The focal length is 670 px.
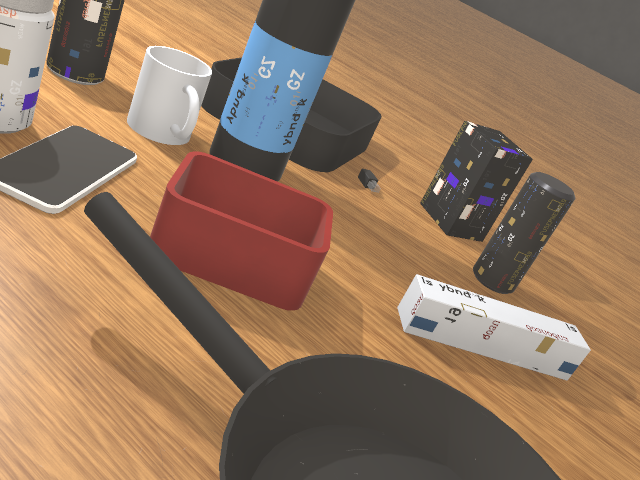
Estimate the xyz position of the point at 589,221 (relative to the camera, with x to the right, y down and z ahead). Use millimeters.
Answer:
(456, -31, 1128)

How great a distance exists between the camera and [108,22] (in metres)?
0.74

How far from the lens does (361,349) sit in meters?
0.55

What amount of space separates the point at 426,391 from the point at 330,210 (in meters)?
0.20

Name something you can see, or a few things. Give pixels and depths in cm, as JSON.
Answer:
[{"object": "box", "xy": [474, 181], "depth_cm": 79.6}, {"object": "plug", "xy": [369, 180], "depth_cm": 84.8}]

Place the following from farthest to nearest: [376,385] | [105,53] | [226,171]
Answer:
[105,53] > [226,171] > [376,385]

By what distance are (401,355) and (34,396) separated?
29.7 cm

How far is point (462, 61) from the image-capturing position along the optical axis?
2024 mm

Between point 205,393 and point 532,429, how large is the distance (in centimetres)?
28.2

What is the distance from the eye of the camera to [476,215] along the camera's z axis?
824mm

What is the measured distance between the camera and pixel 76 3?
72.2 cm

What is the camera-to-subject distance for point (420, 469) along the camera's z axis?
1.488 ft

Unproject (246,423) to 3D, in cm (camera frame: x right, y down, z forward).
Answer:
(-4.2, 10.6, 38.4)

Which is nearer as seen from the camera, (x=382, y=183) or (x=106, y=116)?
(x=106, y=116)

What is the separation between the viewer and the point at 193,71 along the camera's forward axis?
2.472 feet

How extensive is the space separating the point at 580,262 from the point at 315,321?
0.53m

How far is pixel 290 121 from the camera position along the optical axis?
71.0 cm

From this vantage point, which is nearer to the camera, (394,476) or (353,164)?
(394,476)
